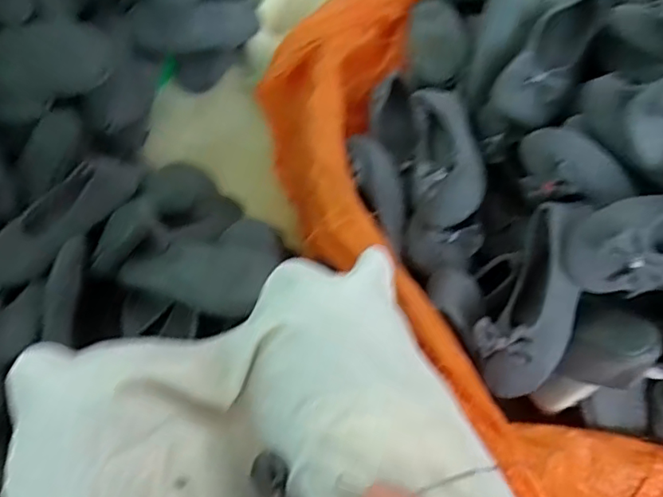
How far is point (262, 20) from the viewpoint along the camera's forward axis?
1066 mm

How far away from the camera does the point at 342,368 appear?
16.00 inches

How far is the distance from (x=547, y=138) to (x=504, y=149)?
110 mm

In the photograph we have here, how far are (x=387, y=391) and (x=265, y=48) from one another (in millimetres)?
848

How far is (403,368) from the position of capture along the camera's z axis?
41.1cm

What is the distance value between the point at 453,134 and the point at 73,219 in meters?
0.544

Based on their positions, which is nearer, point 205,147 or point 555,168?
point 555,168

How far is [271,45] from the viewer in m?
1.071

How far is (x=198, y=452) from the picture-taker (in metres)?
0.443

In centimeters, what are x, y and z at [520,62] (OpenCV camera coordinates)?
(25.3, -24.9, 72.5)

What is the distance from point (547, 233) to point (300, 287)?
0.314 m

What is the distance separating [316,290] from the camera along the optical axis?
0.448m

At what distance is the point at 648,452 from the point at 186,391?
502 millimetres

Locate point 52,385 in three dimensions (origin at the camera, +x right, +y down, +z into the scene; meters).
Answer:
(-0.214, 0.106, 0.439)

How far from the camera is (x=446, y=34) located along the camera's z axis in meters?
0.996

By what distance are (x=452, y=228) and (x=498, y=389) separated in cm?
21.2

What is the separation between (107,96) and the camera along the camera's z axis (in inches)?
35.07

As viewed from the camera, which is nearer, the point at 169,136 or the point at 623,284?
the point at 623,284

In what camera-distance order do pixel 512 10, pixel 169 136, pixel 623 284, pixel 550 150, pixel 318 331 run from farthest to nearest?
pixel 169 136 > pixel 512 10 > pixel 550 150 > pixel 623 284 > pixel 318 331

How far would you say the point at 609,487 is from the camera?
0.592 metres

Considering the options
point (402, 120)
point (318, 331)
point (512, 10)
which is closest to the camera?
point (318, 331)

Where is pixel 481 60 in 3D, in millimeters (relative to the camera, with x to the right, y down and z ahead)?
(218, -272, 788)

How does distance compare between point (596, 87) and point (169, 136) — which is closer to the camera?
point (596, 87)
